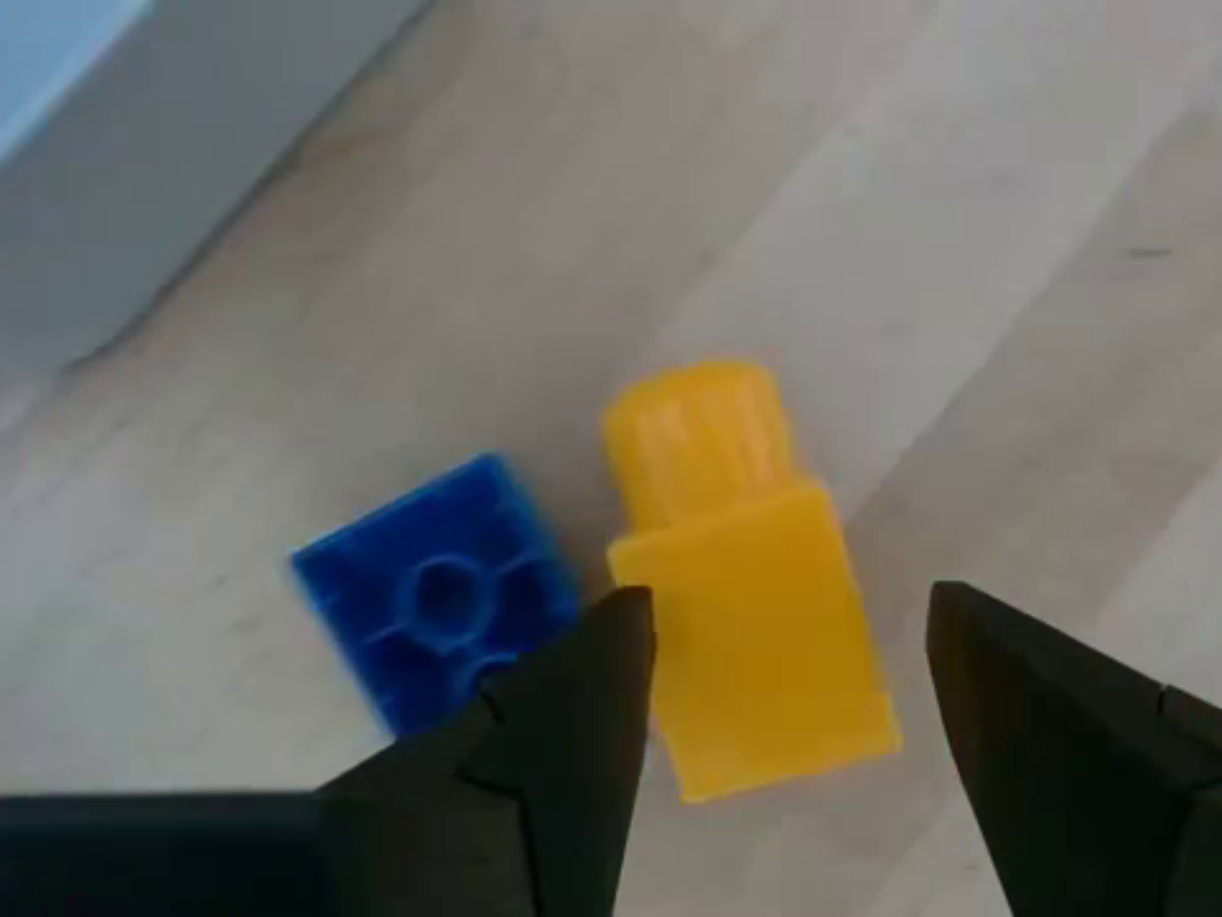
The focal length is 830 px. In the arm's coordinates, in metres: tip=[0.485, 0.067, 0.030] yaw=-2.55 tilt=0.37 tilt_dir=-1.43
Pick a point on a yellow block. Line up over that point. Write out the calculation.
Yellow block: at (739, 599)
Where the gripper would land: (782, 611)
Offset right in the picture ≈ -0.005 m
Offset up in the picture ≈ 0.001 m
Picture right, in the arm's axes = (cos(yaw), sin(yaw)) = (cos(-2.55), sin(-2.55)) = (-0.830, -0.558)
Picture up, in the arm's axes = (-sin(yaw), cos(yaw)) = (0.558, -0.830)
Move = offset right × picture right + offset up × picture up = -0.005 × (-0.830, -0.558) + 0.001 × (0.558, -0.830) = (0.005, 0.002) m
Goal = tip + move = (0.485, 0.067) + (0.005, 0.002) = (0.490, 0.069) m
Distance to move = √(0.005² + 0.002²) = 0.005 m
Lined up before moving (within 0.02 m)? 0.005 < 0.02, so yes
